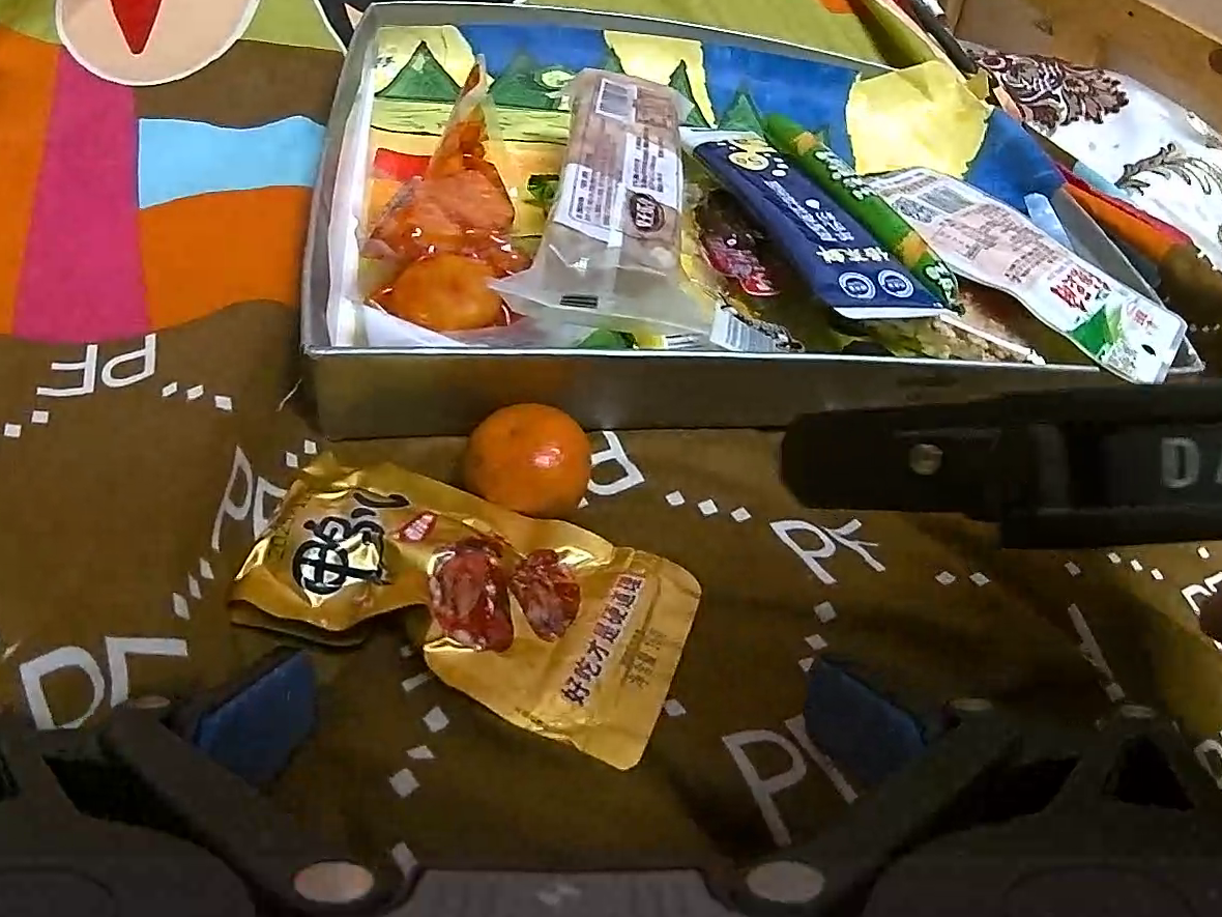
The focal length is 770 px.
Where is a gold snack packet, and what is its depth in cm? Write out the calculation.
Position in the image: (556, 626)
Edges: (272, 522), (672, 675)
Apparent size = √((672 - 272)² + (675 - 522)²) = 428 px
Real size ≈ 9.2 cm
Distance = focal length · real size / apparent size = 770 · 9.2 / 428 = 16.6 cm
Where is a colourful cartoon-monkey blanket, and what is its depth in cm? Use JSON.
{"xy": [22, 140], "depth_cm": 21.2}
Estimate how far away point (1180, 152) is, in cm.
35.6
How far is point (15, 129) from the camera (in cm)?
21.3
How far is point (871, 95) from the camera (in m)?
0.38
